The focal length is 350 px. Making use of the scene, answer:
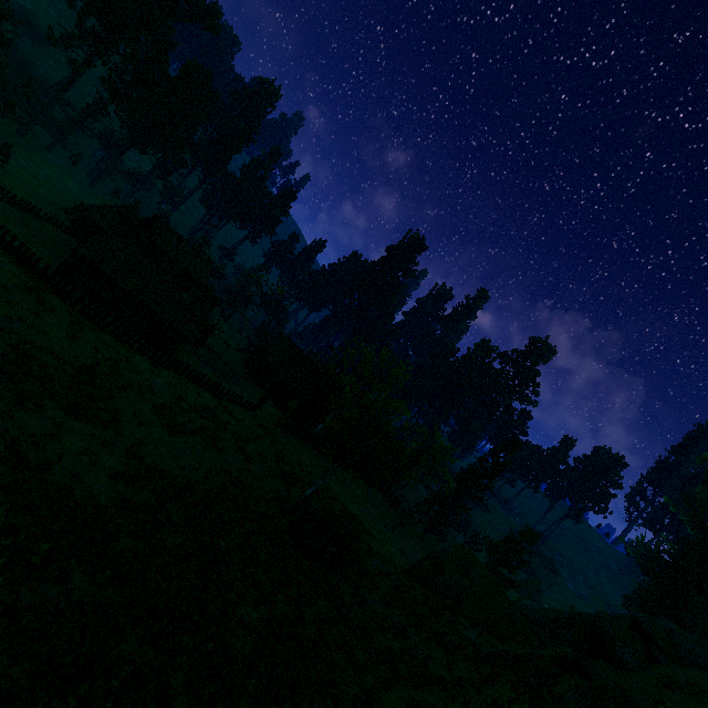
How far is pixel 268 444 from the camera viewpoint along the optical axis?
3375 cm

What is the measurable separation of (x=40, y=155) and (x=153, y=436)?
60849 mm

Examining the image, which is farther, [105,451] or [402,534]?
[402,534]

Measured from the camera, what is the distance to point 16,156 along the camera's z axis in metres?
47.7

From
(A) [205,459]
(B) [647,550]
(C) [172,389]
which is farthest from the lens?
(B) [647,550]

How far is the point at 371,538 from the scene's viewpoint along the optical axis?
34125 mm

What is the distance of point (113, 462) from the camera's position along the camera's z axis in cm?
1670

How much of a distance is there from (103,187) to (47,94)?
1636cm

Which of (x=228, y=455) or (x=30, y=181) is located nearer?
(x=228, y=455)

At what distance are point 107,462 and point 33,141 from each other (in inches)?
2633

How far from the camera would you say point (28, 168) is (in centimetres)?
4716

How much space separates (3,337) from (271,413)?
28.2 meters

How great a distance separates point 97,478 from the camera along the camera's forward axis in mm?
14977

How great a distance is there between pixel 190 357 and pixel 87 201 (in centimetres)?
3858

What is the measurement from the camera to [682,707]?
1377 cm

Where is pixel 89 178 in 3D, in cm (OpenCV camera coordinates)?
(-5117, -3387, 6838)

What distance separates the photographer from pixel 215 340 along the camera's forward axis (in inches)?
2203

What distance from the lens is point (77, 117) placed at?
209 ft

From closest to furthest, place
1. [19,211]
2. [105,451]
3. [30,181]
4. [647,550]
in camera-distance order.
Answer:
[105,451], [19,211], [30,181], [647,550]

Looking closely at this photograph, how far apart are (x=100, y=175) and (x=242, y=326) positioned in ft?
122

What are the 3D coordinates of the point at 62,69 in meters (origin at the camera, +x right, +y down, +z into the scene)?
(-63.92, -62.46, 77.62)

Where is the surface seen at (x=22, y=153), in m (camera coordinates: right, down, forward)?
(-46.83, -28.38, 50.03)
